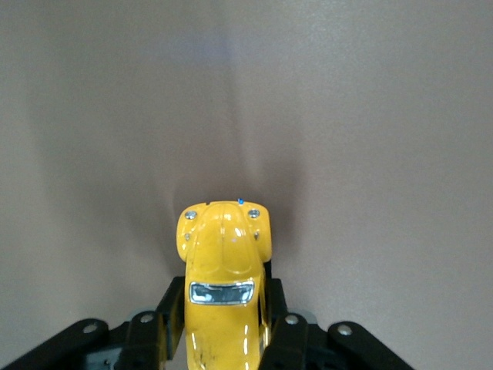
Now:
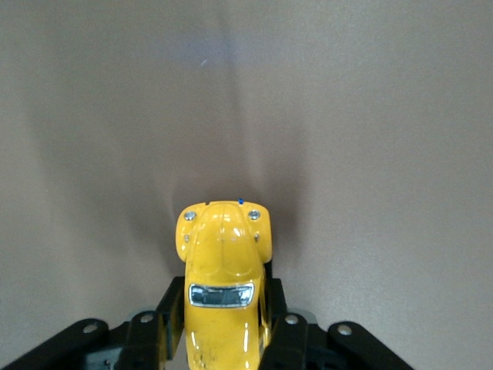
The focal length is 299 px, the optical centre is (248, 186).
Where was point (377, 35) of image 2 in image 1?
[382, 187]
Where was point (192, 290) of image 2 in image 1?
moved
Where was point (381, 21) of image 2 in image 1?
[386, 175]
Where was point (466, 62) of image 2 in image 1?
[460, 212]
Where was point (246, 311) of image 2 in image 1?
moved
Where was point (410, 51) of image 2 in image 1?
[411, 201]
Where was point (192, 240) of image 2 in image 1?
moved
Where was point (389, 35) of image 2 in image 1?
[393, 187]
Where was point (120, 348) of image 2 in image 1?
on the gripper
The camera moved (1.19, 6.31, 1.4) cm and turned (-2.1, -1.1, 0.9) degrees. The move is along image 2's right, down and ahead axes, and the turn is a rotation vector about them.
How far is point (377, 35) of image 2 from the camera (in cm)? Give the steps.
In image 1: (382, 187)
Lens distortion: small
Without the rotation = (382, 187) rotated by (2.1, 1.1, -0.9) degrees = (389, 174)
Parallax in y = 174 - 35 = 139 px
Pixels from centre = 174 - 186 = -12 px
Depth = (focal length × move down - pixels from centre × move ahead) / parallax = (299 × 6.31 - (-12) × 1.4) / 139 = (1886.69 - (-16.8)) / 139 = 1903.49 / 139 = 13.7 cm
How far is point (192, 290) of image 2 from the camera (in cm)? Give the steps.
In image 1: it moved, so can't triangulate
Estimated depth ≈ 13.2 cm
